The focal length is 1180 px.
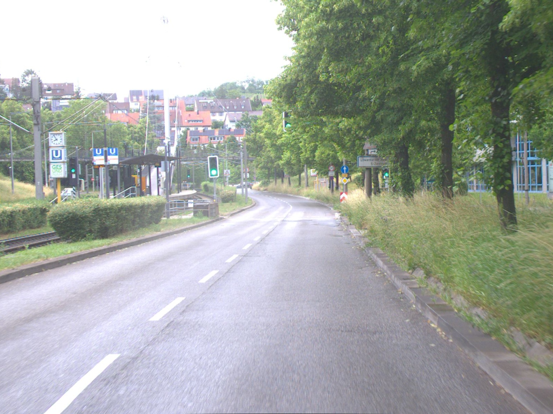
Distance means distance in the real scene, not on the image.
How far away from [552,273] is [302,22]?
15.0 metres

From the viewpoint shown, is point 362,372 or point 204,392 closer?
point 204,392

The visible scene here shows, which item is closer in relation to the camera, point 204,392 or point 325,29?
point 204,392

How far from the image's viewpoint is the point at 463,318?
44.1 ft

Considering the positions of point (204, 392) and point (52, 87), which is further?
point (52, 87)

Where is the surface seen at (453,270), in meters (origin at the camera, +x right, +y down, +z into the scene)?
(2.39, 0.85, 15.95)

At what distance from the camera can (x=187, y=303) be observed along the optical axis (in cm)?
1671

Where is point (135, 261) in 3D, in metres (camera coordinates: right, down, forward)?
(-3.24, 1.25, 27.20)

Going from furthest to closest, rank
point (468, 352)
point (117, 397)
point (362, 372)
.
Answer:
1. point (468, 352)
2. point (362, 372)
3. point (117, 397)

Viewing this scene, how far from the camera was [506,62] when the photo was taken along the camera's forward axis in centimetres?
1788

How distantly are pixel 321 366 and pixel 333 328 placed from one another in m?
2.99

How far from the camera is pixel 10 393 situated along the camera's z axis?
9266 millimetres

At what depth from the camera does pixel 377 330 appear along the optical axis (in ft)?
44.6

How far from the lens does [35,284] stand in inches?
803

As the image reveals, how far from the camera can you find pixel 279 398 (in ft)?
29.4

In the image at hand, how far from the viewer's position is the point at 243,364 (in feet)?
35.8

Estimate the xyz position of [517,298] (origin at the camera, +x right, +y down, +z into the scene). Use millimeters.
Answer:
(2293, 867, 11246)

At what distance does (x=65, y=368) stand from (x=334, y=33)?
46.4ft

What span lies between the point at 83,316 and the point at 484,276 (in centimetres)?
511

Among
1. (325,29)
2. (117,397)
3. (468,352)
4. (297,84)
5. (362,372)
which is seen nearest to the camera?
(117,397)

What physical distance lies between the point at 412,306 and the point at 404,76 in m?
8.90

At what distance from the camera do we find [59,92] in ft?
185

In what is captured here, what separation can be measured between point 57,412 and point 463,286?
26.7 feet
